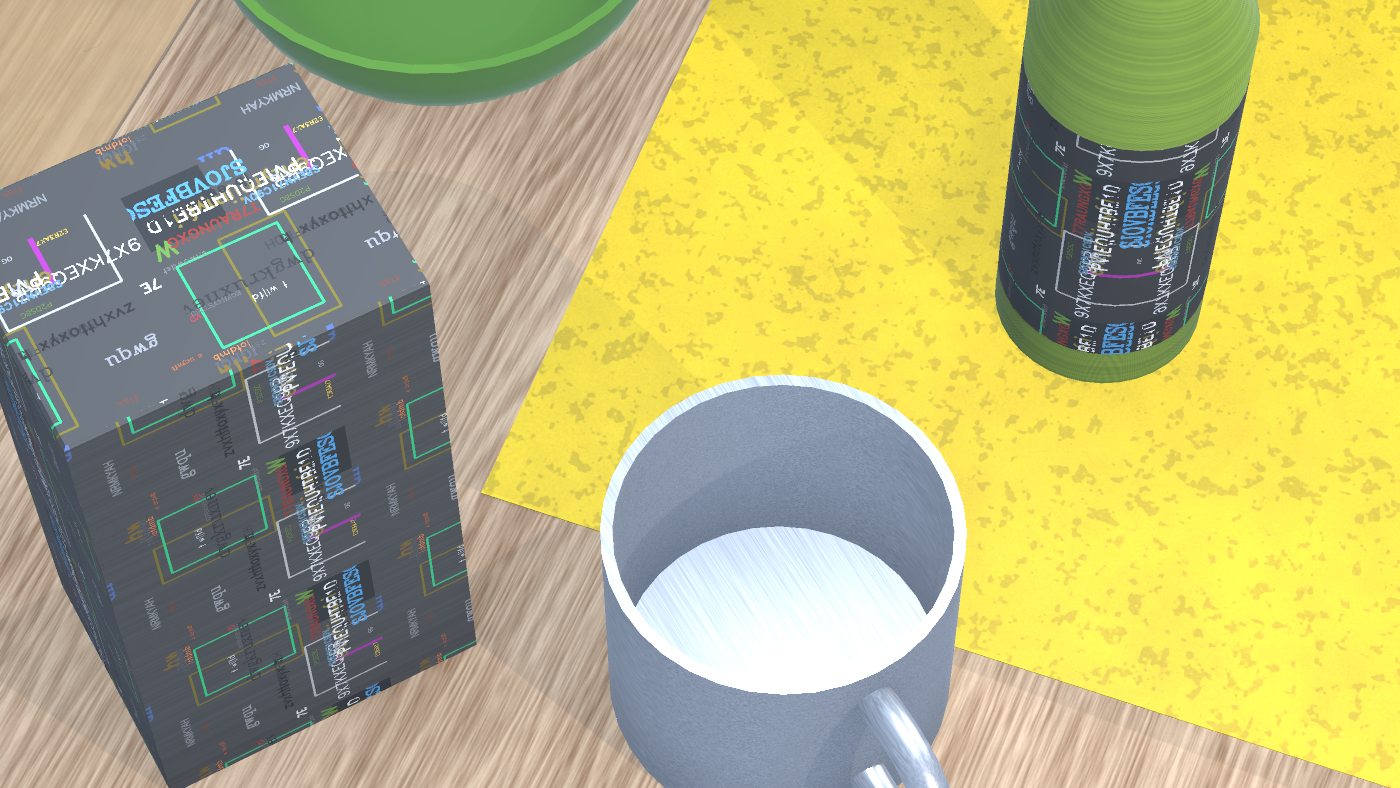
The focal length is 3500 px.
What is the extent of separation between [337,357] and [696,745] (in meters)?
0.15

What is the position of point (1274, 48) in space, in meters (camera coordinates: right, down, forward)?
(0.168, -0.101, 1.024)

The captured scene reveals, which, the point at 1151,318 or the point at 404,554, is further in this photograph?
the point at 1151,318

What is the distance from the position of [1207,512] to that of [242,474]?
28.1 cm

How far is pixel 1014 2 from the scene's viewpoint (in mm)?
1033

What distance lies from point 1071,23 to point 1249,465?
15.7 centimetres

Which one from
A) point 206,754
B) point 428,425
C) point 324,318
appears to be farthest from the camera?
point 206,754

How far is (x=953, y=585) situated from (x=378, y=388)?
150 mm

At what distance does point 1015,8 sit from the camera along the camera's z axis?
3.385ft

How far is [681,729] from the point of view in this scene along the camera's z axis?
33.98 inches

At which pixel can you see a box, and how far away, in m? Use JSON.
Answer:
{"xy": [232, 423], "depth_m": 0.778}

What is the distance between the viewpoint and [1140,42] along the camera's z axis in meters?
0.84

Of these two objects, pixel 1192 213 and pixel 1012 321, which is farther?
pixel 1012 321

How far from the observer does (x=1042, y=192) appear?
904 mm

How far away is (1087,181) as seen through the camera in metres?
0.89

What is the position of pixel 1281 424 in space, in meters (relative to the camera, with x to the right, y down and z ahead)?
(0.159, 0.008, 0.956)

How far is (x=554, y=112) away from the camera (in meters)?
1.01

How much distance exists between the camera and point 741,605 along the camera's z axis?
0.92 m
